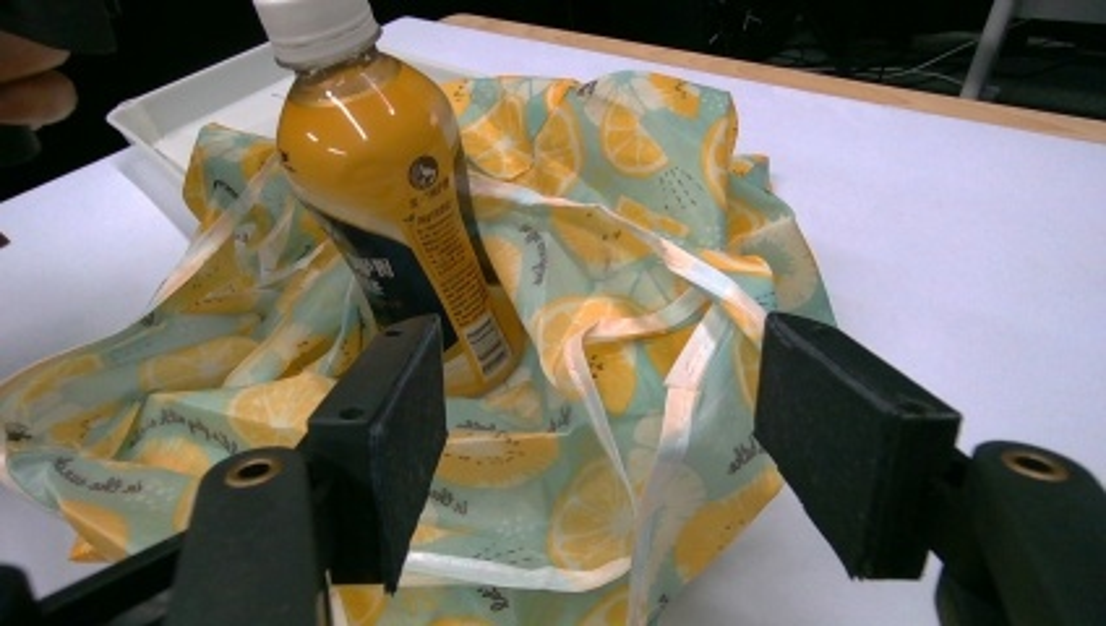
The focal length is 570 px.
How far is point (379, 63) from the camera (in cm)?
17.3
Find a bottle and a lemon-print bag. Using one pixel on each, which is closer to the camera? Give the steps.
Bottle: pixel (366, 126), depth ≈ 17.0 cm
Lemon-print bag: pixel (674, 478), depth ≈ 13.3 cm
Compare the depths: 13.3 < 17.0
Answer: lemon-print bag
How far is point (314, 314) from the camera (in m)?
0.232
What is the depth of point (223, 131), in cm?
22.6
